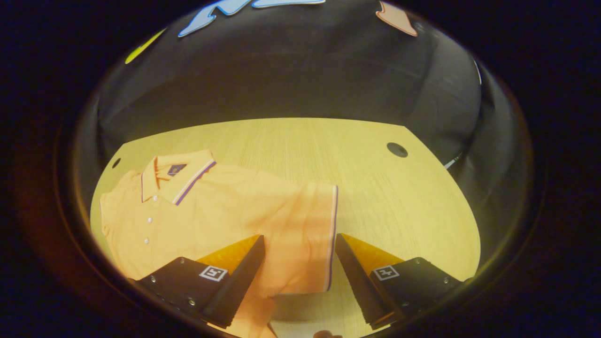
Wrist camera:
> Compute the depth of the orange polo shirt near column 220, row 211 in camera coordinates.
About 15.6 centimetres
> What's the camera depth reading for the wooden table near column 375, row 197?
About 17.5 centimetres
> Find the real distance, not the image one, between the wooden table near column 375, row 197 and the orange polo shirt near column 220, row 211.
About 19.2 centimetres
> Which is the far one, the spot at column 347, row 80 or the spot at column 331, row 211?
The spot at column 347, row 80
